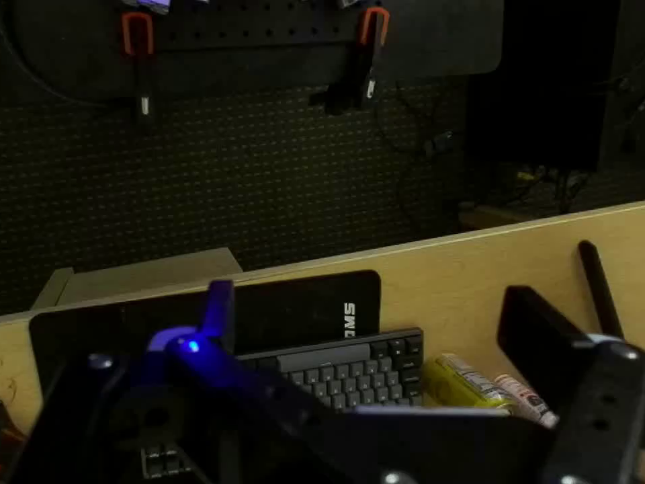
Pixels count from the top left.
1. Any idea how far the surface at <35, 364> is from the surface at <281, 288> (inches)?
11.0
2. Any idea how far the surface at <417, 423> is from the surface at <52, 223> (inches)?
52.9
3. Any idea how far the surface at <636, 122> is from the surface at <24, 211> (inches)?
57.8
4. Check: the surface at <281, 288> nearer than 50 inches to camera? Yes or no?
Yes.
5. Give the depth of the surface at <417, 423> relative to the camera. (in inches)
3.7
